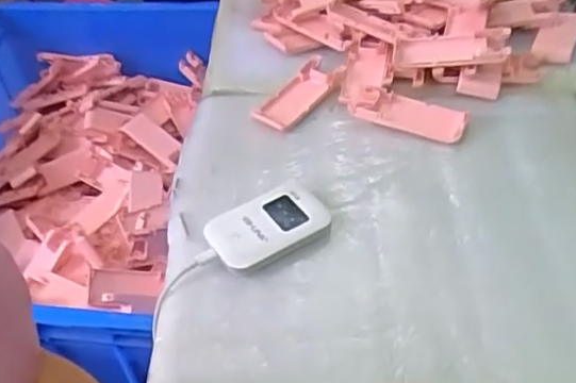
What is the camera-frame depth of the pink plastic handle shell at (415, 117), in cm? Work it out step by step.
Opposite edges: (349, 108), (460, 139)
Real span parallel to the image plane ≈ 10.7 cm
Span in pixels = sqrt((460 - 349)^2 + (139 - 108)^2) = 115 px
Focal length ≈ 650 px
Depth = focal length * real span / span in pixels = 650 * 10.7 / 115 = 60.5 cm
